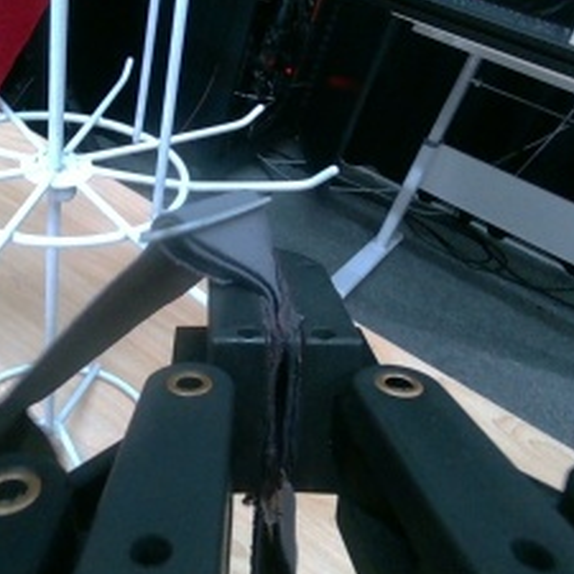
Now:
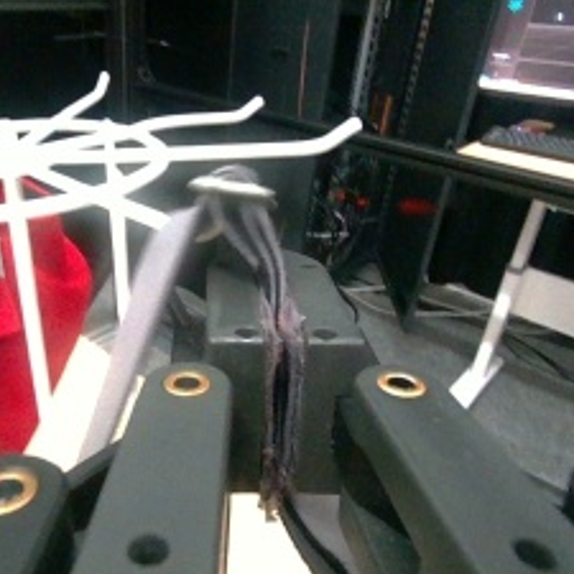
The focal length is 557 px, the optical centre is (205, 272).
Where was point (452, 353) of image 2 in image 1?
[359, 226]
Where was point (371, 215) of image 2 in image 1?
[299, 81]
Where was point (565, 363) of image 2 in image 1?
[454, 243]
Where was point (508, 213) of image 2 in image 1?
[428, 97]
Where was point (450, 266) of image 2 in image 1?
[364, 150]
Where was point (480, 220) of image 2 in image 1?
[401, 102]
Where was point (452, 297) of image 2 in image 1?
[363, 178]
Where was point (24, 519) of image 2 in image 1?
on the gripper
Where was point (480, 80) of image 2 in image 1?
out of view
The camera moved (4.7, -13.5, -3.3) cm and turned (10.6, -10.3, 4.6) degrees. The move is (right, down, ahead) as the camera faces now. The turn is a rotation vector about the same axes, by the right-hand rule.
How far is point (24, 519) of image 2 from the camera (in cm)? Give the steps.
Match in image 1: it moves with the camera, so can't triangulate
Estimated depth: about 5.2 cm
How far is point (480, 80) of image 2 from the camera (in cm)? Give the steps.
Match in image 1: out of view, so can't triangulate
Estimated depth: about 136.3 cm
